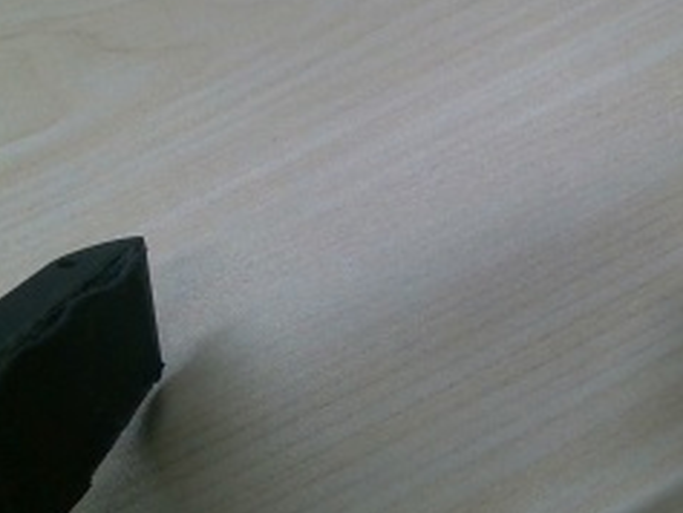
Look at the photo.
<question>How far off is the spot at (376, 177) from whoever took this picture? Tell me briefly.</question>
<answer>The z-distance from the camera to the spot at (376, 177) is 4.4in.</answer>
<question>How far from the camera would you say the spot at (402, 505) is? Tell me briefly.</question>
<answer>The depth of the spot at (402, 505) is 3.5in.</answer>
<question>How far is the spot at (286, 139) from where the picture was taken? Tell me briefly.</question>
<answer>Along the camera's viewing axis, the spot at (286, 139) is 4.7in out.</answer>
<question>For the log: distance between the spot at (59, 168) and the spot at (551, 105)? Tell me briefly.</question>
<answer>Measured point to point, the spot at (59, 168) and the spot at (551, 105) are 3.7in apart.</answer>
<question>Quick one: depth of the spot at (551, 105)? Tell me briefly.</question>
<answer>Seen from the camera, the spot at (551, 105) lies at a depth of 4.5in.</answer>
